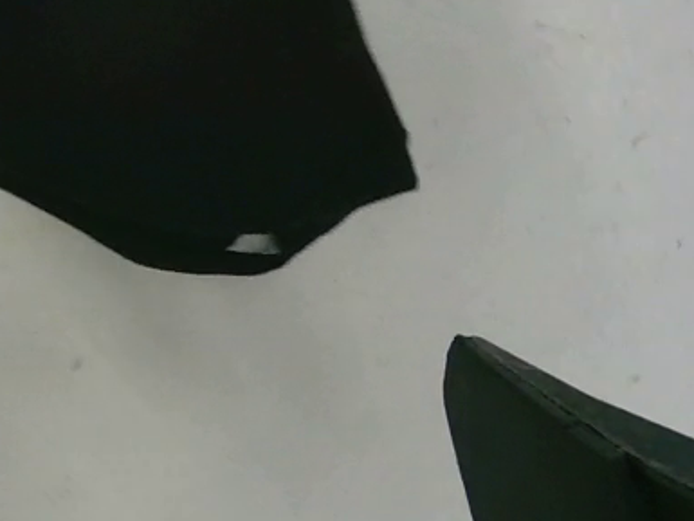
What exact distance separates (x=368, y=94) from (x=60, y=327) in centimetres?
12.8

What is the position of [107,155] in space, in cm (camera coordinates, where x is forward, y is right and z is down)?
(22.8, -7.2, -3.1)

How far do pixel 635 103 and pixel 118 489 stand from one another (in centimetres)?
24.1

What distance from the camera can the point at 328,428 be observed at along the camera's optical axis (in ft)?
1.031

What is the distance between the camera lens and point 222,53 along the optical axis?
0.753 feet

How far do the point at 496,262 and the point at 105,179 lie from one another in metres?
0.154

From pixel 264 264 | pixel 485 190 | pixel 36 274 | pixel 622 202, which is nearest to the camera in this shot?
pixel 36 274

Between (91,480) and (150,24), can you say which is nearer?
(150,24)

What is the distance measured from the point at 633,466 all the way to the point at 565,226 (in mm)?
237

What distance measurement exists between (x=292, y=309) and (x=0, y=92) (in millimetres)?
127

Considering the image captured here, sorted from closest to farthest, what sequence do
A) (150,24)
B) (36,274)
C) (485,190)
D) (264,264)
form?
(150,24) → (36,274) → (264,264) → (485,190)

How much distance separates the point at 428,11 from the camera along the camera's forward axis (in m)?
0.260

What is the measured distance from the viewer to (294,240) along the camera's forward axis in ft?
0.873

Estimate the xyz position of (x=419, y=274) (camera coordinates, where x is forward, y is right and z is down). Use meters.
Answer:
(0.301, 0.026, 0.005)

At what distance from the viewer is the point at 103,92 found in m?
0.220

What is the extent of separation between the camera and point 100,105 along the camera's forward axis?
222 mm

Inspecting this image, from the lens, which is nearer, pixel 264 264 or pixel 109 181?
pixel 109 181

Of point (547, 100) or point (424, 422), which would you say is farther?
point (424, 422)

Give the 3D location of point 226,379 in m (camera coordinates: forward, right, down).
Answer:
(0.287, -0.045, 0.044)

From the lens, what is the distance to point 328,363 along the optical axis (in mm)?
301

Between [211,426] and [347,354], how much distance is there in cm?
5.8

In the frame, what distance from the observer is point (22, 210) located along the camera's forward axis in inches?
9.20

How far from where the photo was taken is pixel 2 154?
0.712 ft
